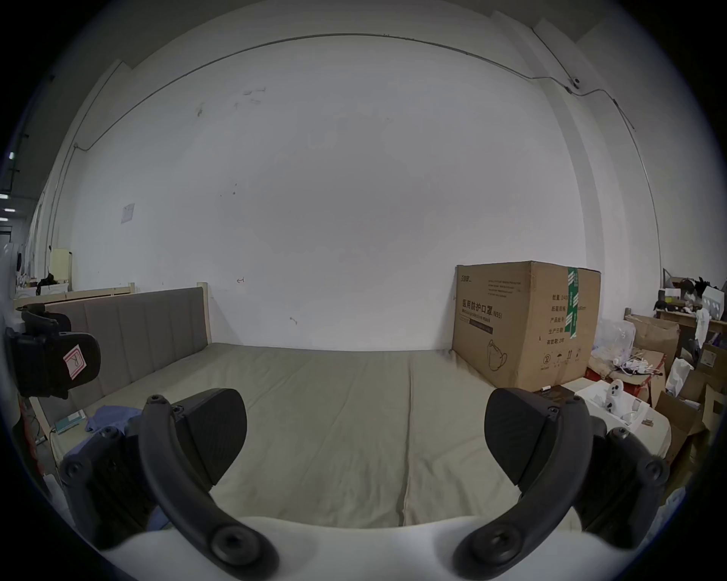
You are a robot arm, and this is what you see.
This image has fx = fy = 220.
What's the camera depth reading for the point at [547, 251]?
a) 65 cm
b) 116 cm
b
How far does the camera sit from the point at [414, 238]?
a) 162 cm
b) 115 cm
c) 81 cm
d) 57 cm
b
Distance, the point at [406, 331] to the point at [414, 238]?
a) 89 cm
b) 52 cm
b
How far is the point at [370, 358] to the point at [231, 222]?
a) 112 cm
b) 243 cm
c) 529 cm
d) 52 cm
a
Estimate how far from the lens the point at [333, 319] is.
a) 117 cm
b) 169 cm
a
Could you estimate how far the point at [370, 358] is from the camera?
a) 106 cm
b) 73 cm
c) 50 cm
a
